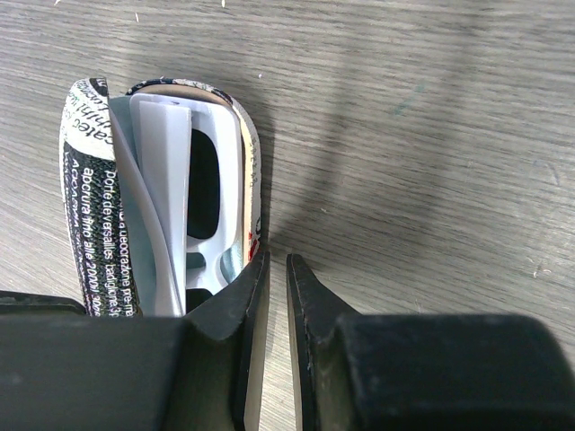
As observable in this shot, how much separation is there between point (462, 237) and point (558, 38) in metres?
0.059

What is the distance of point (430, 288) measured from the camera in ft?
0.417

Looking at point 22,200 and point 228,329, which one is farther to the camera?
point 22,200

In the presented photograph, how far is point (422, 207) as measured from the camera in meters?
0.118

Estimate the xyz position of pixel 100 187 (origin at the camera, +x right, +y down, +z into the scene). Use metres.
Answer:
(-0.053, -0.009, 0.103)

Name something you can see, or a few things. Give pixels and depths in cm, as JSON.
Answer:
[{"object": "sunglasses", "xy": [202, 192], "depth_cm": 14.3}, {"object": "case", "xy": [85, 198], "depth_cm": 10.4}]

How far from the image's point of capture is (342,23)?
0.108 metres

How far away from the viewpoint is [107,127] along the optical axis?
0.100m

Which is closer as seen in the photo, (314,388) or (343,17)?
(314,388)

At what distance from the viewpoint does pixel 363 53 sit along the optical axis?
108mm

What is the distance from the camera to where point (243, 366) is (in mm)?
73

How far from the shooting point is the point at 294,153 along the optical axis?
0.434 feet

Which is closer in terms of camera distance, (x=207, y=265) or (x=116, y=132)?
(x=116, y=132)

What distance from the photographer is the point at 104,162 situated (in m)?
0.100

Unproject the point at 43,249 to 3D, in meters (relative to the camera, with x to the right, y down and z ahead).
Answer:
(-0.173, 0.021, 0.253)

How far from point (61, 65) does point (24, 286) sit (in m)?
0.210

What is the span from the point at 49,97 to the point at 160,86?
9.9 centimetres

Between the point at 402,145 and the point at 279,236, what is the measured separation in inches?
2.46
